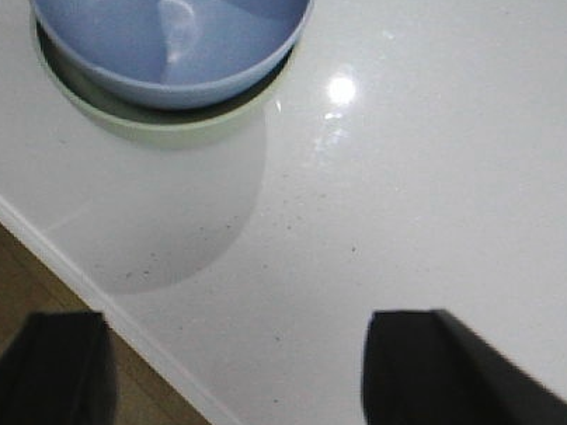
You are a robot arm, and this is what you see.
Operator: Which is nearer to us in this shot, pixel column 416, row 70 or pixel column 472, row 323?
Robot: pixel column 472, row 323
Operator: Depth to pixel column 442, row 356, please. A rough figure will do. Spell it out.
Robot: ten centimetres
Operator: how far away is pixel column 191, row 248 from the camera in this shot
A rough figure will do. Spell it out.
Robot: thirty-five centimetres
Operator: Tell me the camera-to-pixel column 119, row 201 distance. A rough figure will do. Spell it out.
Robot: thirty-five centimetres
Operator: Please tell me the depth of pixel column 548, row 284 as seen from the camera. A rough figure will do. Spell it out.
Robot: thirty-five centimetres
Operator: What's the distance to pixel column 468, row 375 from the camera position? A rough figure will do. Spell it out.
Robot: nine centimetres
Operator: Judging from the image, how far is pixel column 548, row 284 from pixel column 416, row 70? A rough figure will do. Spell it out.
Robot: thirteen centimetres
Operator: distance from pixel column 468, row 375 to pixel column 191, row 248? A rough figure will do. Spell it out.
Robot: twenty-six centimetres
